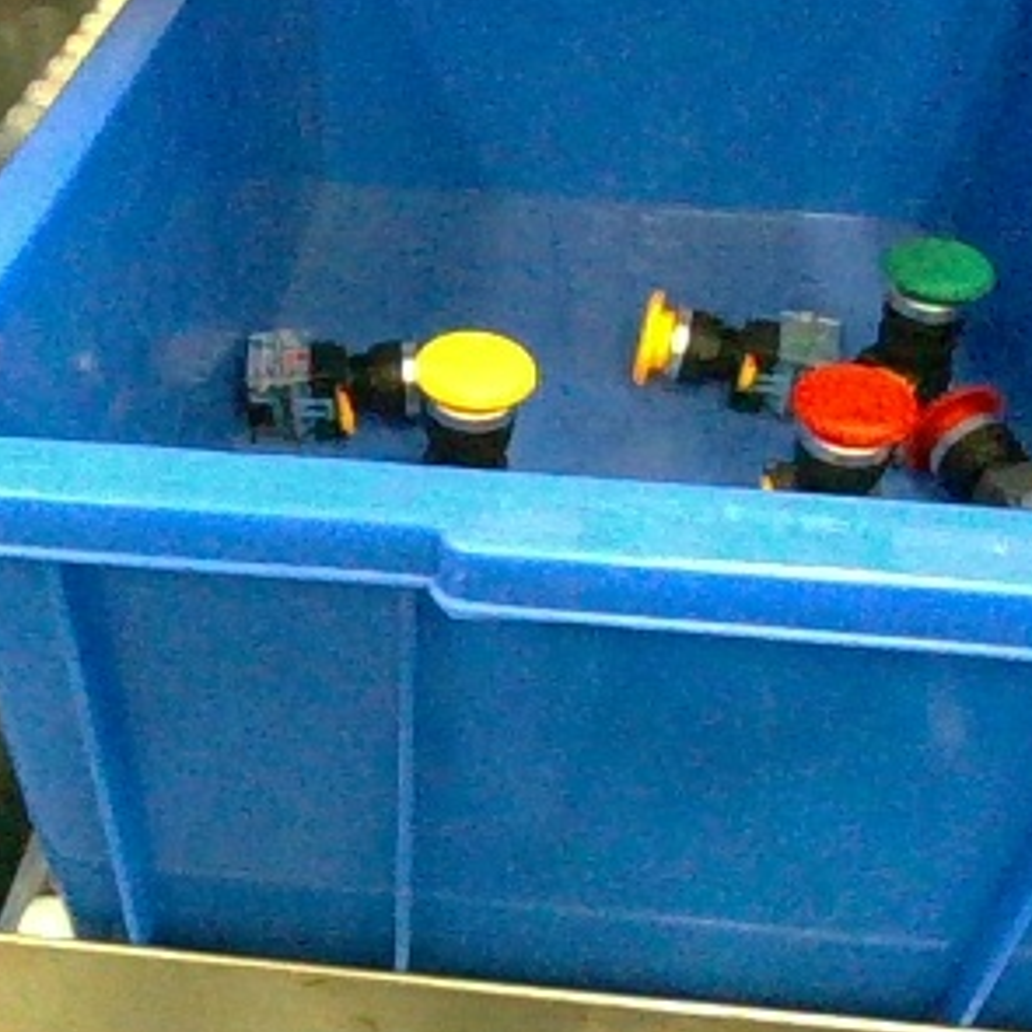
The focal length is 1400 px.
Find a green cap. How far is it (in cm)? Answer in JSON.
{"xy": [928, 267], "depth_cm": 54.5}
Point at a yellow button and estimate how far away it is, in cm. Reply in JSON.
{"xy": [477, 372], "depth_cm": 45.6}
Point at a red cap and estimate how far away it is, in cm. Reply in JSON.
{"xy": [858, 407], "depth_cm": 48.2}
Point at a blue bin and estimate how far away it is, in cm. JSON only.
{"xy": [617, 718], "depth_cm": 27.3}
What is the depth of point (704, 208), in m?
0.689
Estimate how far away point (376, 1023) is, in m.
0.339
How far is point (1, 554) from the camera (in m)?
0.249
